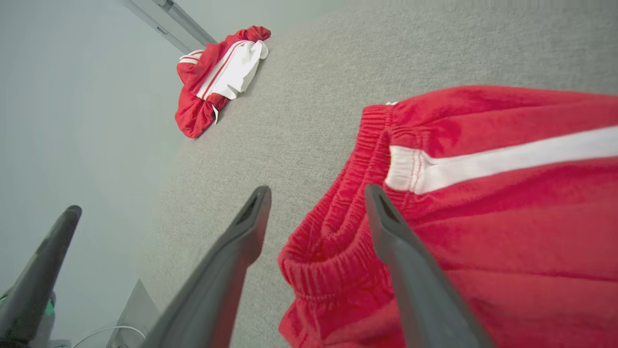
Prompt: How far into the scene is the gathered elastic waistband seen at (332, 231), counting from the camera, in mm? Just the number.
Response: 129

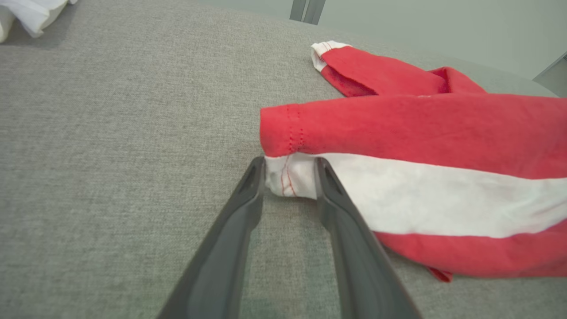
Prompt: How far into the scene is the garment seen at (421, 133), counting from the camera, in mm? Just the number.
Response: 124

